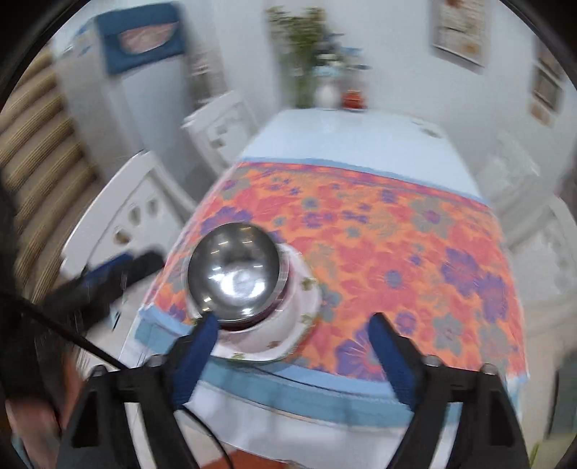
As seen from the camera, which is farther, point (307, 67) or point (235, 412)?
point (307, 67)

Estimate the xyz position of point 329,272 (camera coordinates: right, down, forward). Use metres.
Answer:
(0.065, 0.027, 0.370)

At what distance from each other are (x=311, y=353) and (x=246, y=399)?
11.7cm

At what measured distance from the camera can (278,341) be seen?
278 millimetres

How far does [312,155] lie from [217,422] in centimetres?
66.2

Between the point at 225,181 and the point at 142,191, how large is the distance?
0.729 feet

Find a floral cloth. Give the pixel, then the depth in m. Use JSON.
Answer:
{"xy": [397, 253], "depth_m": 0.381}

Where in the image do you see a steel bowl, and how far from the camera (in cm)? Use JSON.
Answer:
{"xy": [234, 271], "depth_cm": 28.7}

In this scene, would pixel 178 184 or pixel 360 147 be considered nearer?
pixel 360 147

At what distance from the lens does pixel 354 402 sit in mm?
250

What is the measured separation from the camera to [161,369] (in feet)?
0.23

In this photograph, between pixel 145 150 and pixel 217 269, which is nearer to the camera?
pixel 217 269

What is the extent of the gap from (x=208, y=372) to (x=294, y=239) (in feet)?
0.91

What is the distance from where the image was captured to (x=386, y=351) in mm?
89

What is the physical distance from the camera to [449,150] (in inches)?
24.99

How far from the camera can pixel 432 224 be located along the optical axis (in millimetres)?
414

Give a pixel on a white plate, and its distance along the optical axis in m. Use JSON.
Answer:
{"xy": [285, 325], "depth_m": 0.294}

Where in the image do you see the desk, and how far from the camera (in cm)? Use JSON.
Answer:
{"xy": [361, 144], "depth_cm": 63.0}

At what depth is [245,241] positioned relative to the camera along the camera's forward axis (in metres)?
0.27

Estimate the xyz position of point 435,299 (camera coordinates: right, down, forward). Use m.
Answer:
(0.250, 0.075, 0.320)

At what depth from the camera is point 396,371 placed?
0.252 feet
